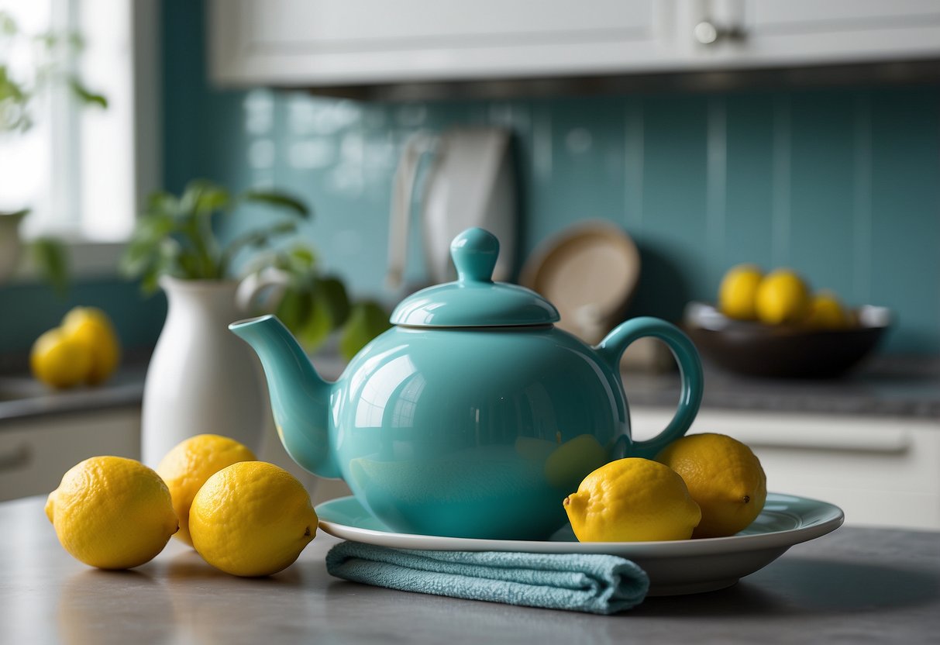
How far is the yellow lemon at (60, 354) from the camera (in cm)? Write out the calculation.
Edge pixels: (59, 327), (59, 389)
Physical size ≈ 12.5 cm
Apparent size = 389 − 327 = 62 px
Focal length ≈ 1250 px
Distance = focal length × physical size ÷ apparent size = 1250 × 12.5 ÷ 62 = 252.0 cm
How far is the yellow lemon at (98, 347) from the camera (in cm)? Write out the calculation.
Edge pixels: (75, 307), (107, 379)
Physical size ≈ 16.6 cm
Apparent size = √((107 − 75)² + (379 − 307)²) = 79 px
Distance = focal length × physical size ÷ apparent size = 1250 × 16.6 ÷ 79 = 262.7 cm
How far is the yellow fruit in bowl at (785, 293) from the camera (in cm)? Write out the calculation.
Edge pixels: (782, 268), (782, 324)
Physical size ≈ 10.6 cm
Apparent size = 324 − 268 = 56 px
Distance = focal length × physical size ÷ apparent size = 1250 × 10.6 ÷ 56 = 236.6 cm
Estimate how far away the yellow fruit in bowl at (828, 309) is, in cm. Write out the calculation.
Edge pixels: (806, 319), (851, 319)
Physical size ≈ 8.7 cm
Apparent size = 851 − 806 = 45 px
Distance = focal length × physical size ÷ apparent size = 1250 × 8.7 ÷ 45 = 241.7 cm
